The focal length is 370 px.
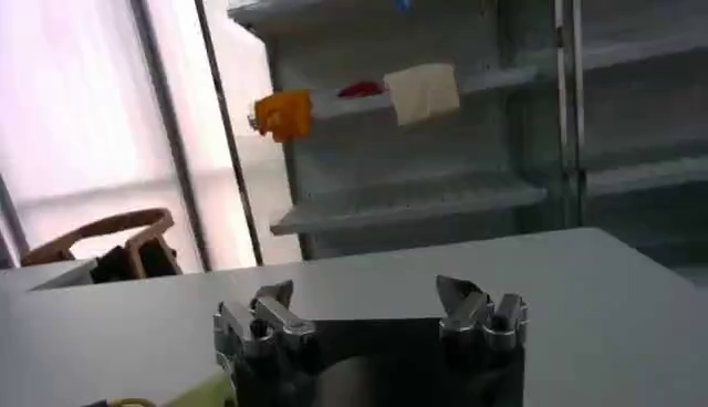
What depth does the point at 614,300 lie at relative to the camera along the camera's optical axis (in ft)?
1.32

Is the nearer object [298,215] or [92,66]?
[298,215]

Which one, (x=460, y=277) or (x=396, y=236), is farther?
(x=396, y=236)

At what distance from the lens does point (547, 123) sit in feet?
3.85

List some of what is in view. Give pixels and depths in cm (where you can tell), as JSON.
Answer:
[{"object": "table", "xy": [599, 299], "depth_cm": 40.9}, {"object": "shirt", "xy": [199, 389]}]

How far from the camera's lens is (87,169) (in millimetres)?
2029

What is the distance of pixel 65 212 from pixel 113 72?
0.89 meters

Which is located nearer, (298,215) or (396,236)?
(298,215)

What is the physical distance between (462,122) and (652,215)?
741mm

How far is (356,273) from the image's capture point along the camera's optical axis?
59.5cm

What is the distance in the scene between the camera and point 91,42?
1.83 m

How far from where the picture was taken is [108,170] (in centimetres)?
201.2

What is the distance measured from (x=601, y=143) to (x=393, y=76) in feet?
2.81

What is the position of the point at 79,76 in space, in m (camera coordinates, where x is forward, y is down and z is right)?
(1.892, -0.696, -1.459)

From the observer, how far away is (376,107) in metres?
1.13

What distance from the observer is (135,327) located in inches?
21.32

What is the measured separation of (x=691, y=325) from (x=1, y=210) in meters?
3.05

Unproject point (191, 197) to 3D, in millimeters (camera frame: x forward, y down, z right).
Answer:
(1945, -69, -887)
